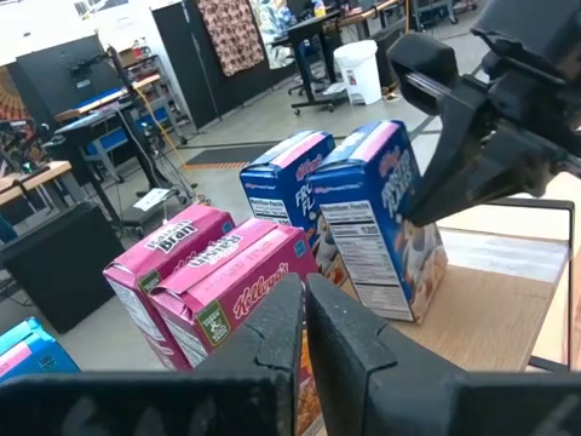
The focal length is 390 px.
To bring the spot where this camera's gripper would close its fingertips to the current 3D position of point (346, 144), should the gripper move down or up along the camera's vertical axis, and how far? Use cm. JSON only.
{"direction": "up", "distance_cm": 6.9}

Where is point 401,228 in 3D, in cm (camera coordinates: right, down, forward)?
(7.0, 0.7, 25.2)

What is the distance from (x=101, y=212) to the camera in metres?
2.291

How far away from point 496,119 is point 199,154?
447.9cm

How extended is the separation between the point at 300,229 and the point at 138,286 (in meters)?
0.089

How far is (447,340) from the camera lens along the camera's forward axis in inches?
10.22

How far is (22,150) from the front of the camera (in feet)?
8.248

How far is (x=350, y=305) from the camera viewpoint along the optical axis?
0.083m

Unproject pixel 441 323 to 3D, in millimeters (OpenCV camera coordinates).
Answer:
(103, 73, 273)

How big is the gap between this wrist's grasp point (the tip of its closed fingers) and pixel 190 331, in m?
0.078

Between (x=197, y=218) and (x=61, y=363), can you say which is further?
(x=197, y=218)

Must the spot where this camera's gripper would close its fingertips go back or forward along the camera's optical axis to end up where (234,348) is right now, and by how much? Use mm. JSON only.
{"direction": "back", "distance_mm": 45}

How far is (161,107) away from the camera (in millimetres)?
4982

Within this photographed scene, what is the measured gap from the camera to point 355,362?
0.063 meters

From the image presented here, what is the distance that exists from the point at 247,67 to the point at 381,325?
5870mm

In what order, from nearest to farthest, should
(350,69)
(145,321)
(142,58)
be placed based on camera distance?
(145,321)
(350,69)
(142,58)

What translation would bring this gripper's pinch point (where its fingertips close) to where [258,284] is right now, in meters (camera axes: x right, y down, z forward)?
(-0.018, 0.010, 0.070)

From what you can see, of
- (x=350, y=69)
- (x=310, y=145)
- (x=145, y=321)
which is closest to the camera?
(x=145, y=321)

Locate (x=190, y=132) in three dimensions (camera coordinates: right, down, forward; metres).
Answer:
(-1.380, -1.175, 5.339)

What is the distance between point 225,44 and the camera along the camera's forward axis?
206.58 inches

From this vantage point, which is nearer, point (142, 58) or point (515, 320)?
point (515, 320)

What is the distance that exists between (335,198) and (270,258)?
8.0cm

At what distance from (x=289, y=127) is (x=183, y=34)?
2020 mm

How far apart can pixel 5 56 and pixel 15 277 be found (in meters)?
3.114

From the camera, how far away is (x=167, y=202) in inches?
131.99

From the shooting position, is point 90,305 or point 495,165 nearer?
point 495,165

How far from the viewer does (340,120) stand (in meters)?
3.964
